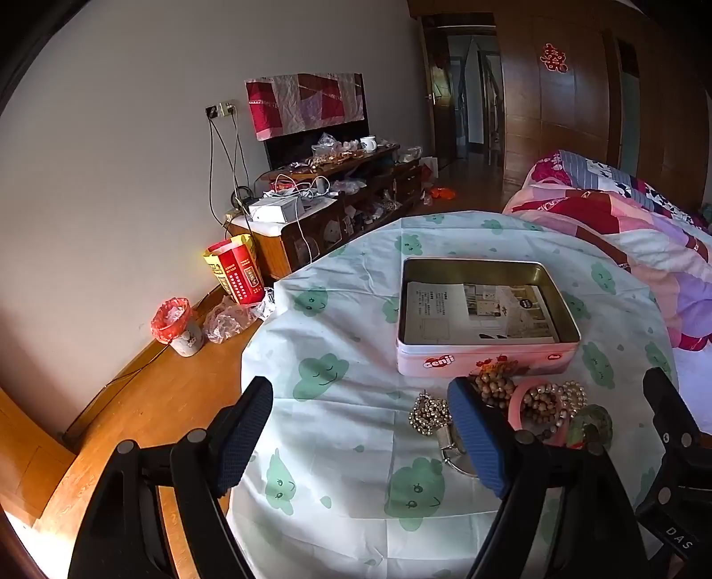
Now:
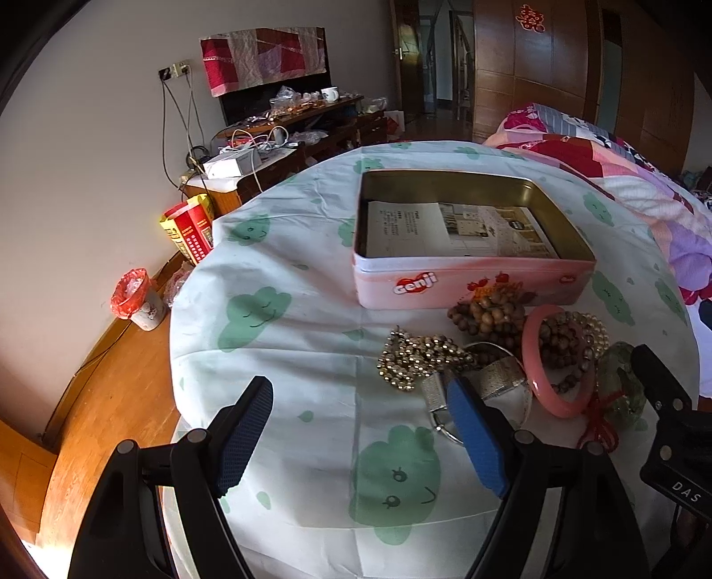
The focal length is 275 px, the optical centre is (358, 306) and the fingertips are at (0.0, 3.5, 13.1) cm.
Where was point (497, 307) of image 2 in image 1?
[493, 381]
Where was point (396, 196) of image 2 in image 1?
[429, 278]
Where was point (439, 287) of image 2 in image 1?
[455, 364]
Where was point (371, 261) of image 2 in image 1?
[409, 346]
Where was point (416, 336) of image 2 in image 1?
[437, 398]
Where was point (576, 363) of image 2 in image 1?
[553, 421]
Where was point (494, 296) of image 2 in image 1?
[493, 373]
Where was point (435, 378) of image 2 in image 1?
[445, 428]
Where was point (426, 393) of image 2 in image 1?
[439, 438]
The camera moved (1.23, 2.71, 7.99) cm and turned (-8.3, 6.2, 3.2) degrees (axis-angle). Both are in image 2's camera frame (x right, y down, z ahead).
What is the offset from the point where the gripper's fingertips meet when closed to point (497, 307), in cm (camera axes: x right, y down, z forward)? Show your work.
In image 1: (493, 381)
Lens distortion: too large to triangulate
Depth by eye: about 15.5 cm
Right of the camera: about 8.6 cm
Down from the camera: about 0.0 cm
Offset = (right, down, depth) - fingertips = (8.6, 0.0, 15.5) - (0.0, 3.5, 13.1) = (8.6, -3.5, 2.4) cm
Between the fingers? no
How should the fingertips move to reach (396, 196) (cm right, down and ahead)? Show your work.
In image 1: (429, 278)
Lens distortion: too large to triangulate
Depth by eye: about 29.0 cm
Right of the camera: about 4.2 cm
Down from the camera: about -12.4 cm
Offset = (right, down, depth) - fingertips = (4.2, -12.4, 29.0) - (0.0, 3.5, 13.1) = (4.2, -15.9, 15.9) cm
Between the fingers? no
